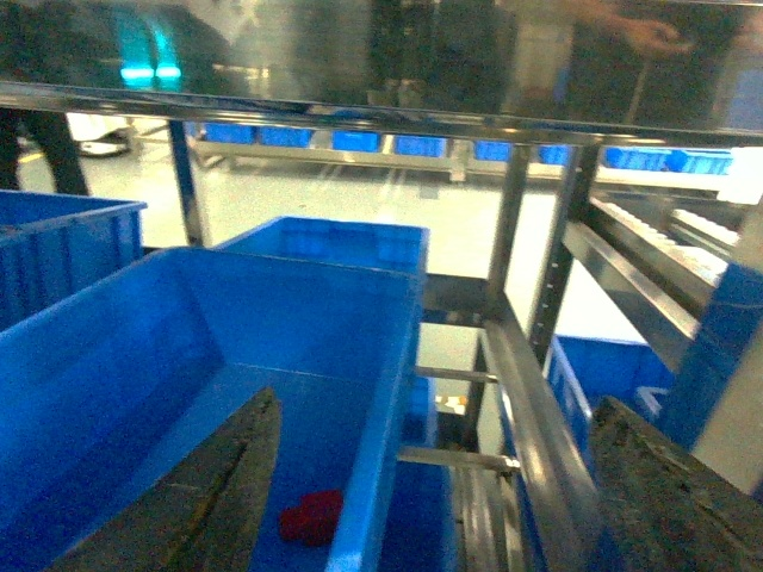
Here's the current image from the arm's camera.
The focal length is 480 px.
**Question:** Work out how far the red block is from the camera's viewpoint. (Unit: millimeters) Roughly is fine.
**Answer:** 399 mm.

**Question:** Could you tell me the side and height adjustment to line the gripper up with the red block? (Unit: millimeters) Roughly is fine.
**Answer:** 74 mm left / 289 mm down.

